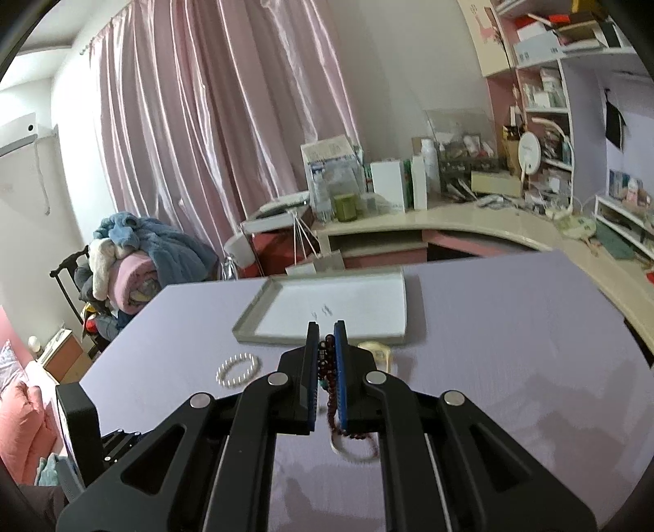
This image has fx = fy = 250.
[request] Which of the two, the spot at <187, 266> or the spot at <531, 282>, is further from the camera?
(A) the spot at <187, 266>
(B) the spot at <531, 282>
[reply] (A) the spot at <187, 266>
[request] Looking at this photo, what's the depth of the spot at <263, 273>?
(A) 953mm
(B) 1679mm
[reply] (A) 953mm
[request] Tell me the distance from the viewpoint to the spot at <318, 232>.
(A) 848mm
(B) 1375mm
(C) 522mm
(D) 322mm
[reply] (A) 848mm
[request] Work out whether the spot at <305, 286> or the spot at <206, 222> is the more distant one.
(A) the spot at <206, 222>
(B) the spot at <305, 286>
[reply] (A) the spot at <206, 222>
[request] Taking depth into account, what's the distance between the spot at <305, 286> and the spot at <184, 382>?
(A) 1309mm
(B) 319mm
(C) 646mm
(D) 157mm
[reply] (B) 319mm
[request] Straight-line distance, the spot at <318, 232> to the spot at <263, 273>?
(A) 146mm
(B) 277mm
[reply] (B) 277mm
[request] Tell me the distance from the viewpoint to the spot at <184, 382>.
(A) 352mm
(B) 570mm
(C) 218mm
(D) 923mm
[reply] (A) 352mm
